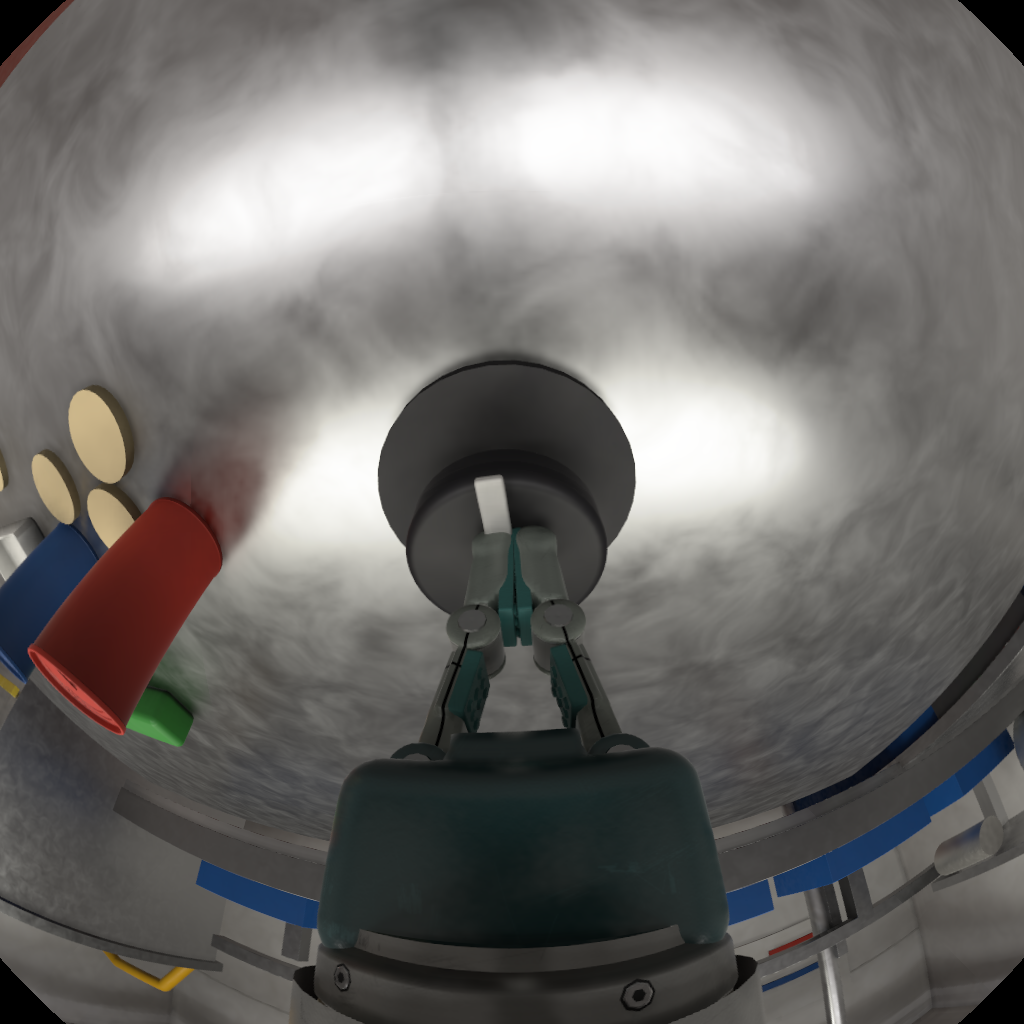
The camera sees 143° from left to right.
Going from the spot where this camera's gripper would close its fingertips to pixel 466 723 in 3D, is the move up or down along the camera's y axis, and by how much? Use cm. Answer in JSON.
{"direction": "down", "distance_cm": 2.7}

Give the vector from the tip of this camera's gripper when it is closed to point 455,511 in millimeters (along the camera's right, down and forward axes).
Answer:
(-18, -17, 2)

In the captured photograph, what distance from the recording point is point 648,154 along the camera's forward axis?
3.95 inches

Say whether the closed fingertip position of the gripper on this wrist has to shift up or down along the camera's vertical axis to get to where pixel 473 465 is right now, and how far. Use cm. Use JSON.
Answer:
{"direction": "up", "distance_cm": 3.1}

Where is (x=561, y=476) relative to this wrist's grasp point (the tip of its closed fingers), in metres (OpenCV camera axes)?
(0.014, -0.027, 0.004)

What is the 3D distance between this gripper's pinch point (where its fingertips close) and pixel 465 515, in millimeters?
22

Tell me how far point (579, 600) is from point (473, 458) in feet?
0.20

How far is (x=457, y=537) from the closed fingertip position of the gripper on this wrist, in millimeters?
21

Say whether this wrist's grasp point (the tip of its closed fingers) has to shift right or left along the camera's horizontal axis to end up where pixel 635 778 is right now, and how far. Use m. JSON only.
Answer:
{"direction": "right", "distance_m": 0.016}

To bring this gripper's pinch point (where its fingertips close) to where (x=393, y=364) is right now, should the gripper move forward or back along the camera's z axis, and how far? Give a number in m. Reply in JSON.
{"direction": "forward", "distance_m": 0.027}

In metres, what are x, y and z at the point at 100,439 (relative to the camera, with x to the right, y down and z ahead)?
(-0.233, -0.041, 0.145)

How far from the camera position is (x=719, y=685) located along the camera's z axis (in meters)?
0.28

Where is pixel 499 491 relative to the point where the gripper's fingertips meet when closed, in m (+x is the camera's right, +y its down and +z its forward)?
(-0.005, -0.022, -0.007)

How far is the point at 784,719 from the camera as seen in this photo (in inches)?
13.41

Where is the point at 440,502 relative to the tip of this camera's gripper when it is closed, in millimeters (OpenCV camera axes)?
(-22, -20, 0)

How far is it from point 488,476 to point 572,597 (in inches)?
2.23

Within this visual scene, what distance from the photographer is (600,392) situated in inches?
6.05

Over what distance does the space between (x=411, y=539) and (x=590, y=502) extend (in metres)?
0.06

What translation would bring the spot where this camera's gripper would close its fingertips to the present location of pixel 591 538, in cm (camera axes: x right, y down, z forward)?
(2.4, -0.8, 0.8)

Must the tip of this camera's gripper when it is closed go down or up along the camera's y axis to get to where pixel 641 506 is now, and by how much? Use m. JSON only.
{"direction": "up", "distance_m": 0.019}
